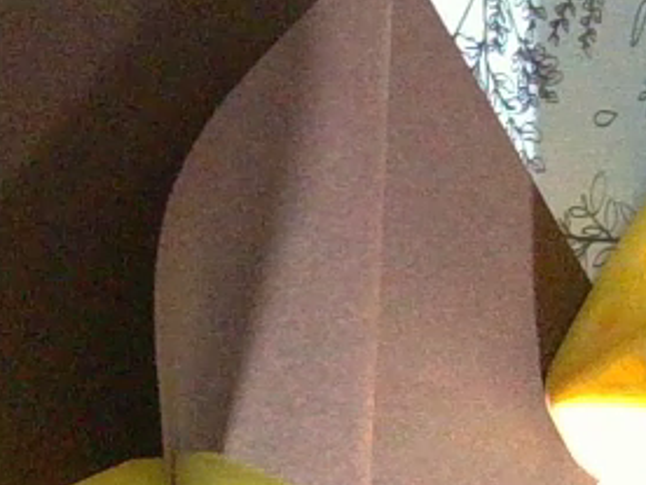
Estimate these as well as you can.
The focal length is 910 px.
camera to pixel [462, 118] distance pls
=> 12.7 cm
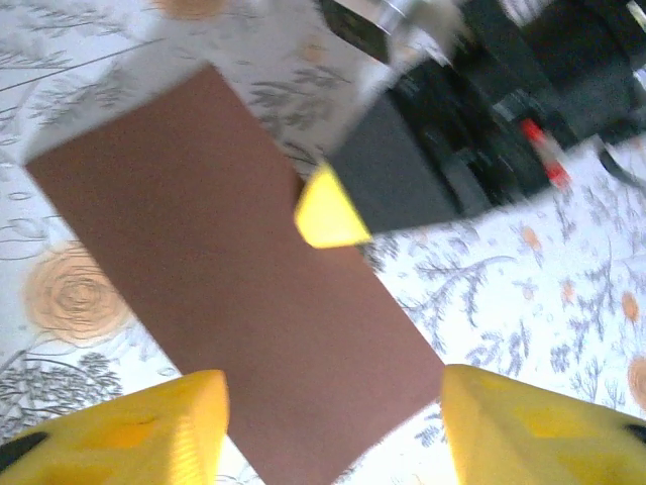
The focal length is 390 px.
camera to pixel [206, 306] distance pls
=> 17.6 cm
